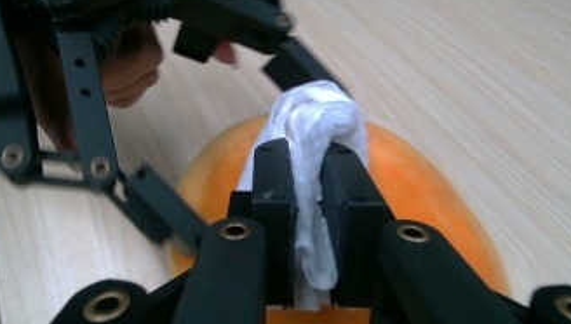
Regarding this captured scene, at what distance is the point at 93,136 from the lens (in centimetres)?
11.1

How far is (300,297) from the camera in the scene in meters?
0.082

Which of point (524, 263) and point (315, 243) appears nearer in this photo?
point (315, 243)

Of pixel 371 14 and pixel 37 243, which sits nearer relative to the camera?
pixel 37 243

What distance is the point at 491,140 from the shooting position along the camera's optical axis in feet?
0.906

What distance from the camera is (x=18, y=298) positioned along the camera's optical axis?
0.184m

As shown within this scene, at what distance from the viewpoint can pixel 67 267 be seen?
0.195 metres

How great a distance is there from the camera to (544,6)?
0.395m

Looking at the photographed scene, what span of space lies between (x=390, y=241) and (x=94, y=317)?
0.048 m

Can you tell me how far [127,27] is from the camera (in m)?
0.136

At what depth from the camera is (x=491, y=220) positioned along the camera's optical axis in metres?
0.238

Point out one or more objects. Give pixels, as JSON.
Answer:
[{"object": "white wipe", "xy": [315, 162]}]

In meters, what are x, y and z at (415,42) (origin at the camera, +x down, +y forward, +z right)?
(-0.106, 0.338, 0.115)

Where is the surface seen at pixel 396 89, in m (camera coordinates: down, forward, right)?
(-0.057, 0.300, 0.086)

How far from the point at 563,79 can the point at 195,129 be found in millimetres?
305

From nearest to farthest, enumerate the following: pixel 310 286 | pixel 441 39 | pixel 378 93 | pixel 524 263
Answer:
pixel 310 286 → pixel 524 263 → pixel 378 93 → pixel 441 39

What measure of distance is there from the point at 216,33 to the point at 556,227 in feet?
0.754

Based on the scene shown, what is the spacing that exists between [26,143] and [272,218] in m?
0.082
